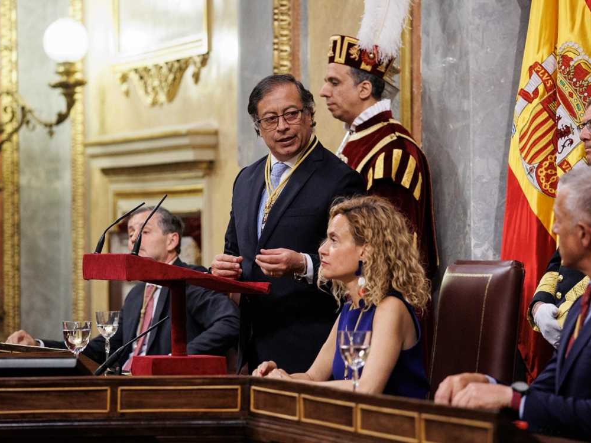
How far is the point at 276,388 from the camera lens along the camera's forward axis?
15.9ft

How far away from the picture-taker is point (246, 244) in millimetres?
6862

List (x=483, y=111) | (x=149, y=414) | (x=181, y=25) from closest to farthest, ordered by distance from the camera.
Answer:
1. (x=149, y=414)
2. (x=483, y=111)
3. (x=181, y=25)

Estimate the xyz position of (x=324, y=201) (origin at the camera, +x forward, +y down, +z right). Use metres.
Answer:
(6.72, -0.06, 0.09)

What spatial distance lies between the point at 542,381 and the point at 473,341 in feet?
5.58

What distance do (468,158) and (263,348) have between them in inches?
91.9

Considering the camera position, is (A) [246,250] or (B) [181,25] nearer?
(A) [246,250]

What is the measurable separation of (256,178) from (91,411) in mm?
2046

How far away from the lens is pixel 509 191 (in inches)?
329

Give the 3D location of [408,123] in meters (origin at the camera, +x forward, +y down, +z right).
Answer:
(9.38, -0.43, 0.49)

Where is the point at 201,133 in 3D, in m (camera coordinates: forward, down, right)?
(12.87, -0.53, -0.56)

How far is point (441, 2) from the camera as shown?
9.07m

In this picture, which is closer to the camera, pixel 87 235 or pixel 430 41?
pixel 430 41

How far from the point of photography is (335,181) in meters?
6.77

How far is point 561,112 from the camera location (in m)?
7.90

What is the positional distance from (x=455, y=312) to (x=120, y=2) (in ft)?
27.5

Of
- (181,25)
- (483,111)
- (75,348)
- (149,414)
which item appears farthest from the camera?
(181,25)

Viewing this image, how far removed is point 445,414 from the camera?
12.6 feet

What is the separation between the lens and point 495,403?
4261 millimetres

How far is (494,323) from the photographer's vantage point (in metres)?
6.35

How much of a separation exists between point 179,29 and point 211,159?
3.71 ft

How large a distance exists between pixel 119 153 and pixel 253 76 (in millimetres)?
3198

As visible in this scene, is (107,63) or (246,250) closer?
(246,250)
